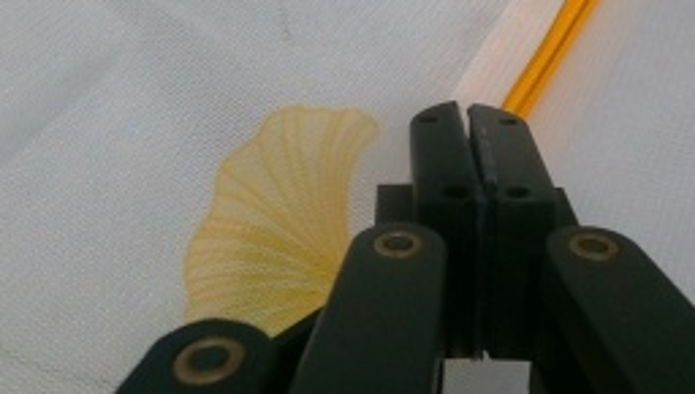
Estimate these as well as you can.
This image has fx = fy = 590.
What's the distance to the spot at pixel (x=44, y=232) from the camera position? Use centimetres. That's 11.4cm.
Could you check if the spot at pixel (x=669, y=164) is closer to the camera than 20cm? Yes
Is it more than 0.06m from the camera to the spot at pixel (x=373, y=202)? Yes
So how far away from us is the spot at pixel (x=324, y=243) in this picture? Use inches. Approximately 4.5in.
